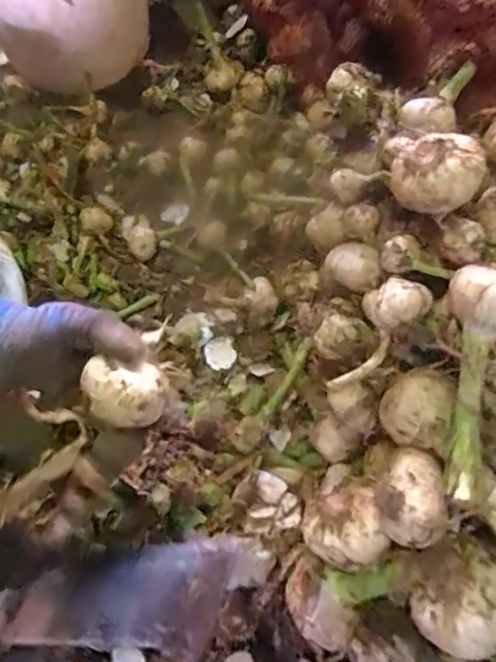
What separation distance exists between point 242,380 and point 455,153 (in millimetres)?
313

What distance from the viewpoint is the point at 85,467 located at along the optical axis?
281 mm

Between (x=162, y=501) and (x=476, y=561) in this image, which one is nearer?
(x=476, y=561)

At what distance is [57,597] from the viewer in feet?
0.943

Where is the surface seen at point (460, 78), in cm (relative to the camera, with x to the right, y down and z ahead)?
(18.0, -21.5, 40.2)

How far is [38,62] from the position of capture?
0.600 m

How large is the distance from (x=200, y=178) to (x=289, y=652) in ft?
1.554

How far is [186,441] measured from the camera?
1.643 feet

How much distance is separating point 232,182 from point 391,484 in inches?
14.89

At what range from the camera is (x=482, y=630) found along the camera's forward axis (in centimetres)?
34.9

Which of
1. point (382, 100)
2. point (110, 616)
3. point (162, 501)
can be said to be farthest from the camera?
point (162, 501)

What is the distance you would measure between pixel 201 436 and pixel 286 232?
0.235 m

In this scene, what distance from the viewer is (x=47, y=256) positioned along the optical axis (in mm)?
573

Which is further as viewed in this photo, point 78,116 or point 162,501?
point 78,116

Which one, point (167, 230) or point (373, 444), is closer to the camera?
point (373, 444)

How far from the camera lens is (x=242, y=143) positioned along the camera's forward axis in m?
0.601

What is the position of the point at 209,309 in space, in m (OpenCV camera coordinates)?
(-0.043, -0.028, 0.555)

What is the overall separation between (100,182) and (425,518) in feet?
1.578

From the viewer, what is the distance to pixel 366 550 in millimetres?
401

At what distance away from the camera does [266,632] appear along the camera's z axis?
483mm

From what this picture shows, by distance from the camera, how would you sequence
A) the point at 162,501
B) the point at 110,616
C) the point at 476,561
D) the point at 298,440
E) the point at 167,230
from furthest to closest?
the point at 167,230 > the point at 298,440 > the point at 162,501 > the point at 476,561 > the point at 110,616

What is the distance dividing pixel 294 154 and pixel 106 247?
0.252 metres

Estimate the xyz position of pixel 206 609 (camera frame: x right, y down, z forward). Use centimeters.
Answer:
(-2.1, 12.3, 25.9)
